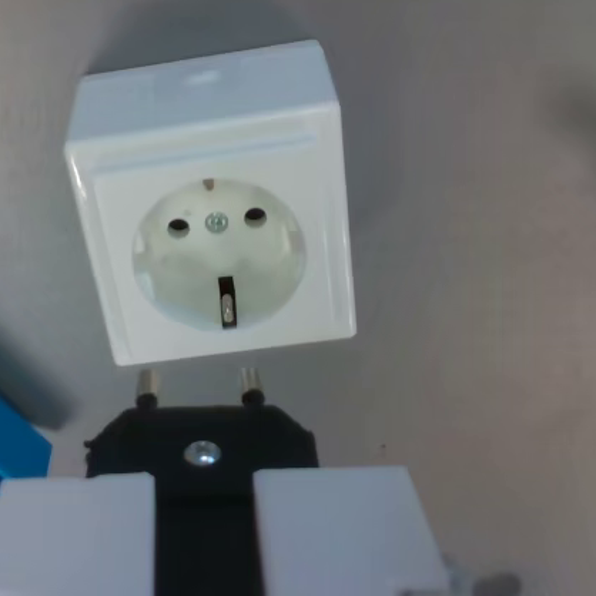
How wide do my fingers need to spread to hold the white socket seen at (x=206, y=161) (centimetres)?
5.9
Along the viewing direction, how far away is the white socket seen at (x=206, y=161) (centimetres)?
18.6
